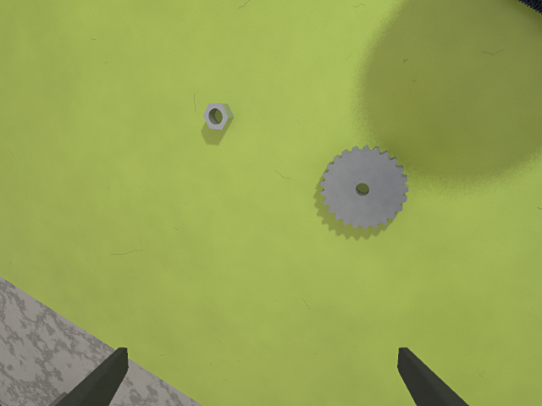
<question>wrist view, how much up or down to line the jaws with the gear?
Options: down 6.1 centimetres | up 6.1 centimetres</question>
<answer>up 6.1 centimetres</answer>
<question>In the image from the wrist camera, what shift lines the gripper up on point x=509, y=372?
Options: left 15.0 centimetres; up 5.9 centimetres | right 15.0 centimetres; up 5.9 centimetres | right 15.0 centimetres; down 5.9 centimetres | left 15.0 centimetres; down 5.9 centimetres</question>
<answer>right 15.0 centimetres; down 5.9 centimetres</answer>
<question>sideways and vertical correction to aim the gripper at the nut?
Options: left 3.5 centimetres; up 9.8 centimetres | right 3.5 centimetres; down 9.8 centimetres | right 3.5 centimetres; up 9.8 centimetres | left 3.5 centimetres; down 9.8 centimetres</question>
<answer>left 3.5 centimetres; up 9.8 centimetres</answer>
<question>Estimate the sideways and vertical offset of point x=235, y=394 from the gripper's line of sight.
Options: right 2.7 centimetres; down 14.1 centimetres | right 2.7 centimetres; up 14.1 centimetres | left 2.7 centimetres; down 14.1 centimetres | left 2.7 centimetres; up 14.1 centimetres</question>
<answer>left 2.7 centimetres; down 14.1 centimetres</answer>
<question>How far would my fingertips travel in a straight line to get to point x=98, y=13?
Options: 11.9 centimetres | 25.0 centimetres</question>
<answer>25.0 centimetres</answer>
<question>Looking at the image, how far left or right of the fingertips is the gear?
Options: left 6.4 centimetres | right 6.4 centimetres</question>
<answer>right 6.4 centimetres</answer>
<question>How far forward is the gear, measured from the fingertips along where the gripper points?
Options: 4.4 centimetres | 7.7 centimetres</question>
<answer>7.7 centimetres</answer>
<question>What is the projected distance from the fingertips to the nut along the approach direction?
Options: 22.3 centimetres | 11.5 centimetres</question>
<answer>11.5 centimetres</answer>
